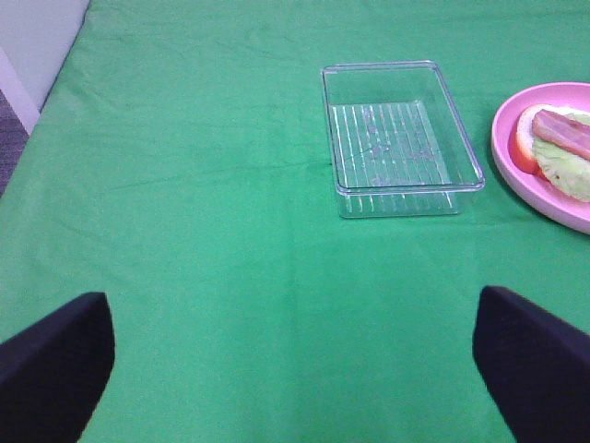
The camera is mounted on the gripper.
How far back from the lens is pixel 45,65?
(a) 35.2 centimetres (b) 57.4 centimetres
b

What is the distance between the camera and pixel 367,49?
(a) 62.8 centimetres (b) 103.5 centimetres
a

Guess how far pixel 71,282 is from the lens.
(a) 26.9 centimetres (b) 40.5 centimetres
b

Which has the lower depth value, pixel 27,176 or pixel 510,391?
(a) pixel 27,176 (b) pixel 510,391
b

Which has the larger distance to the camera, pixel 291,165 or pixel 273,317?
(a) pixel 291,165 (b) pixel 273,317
a

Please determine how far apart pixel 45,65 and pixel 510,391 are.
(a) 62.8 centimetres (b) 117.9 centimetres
a

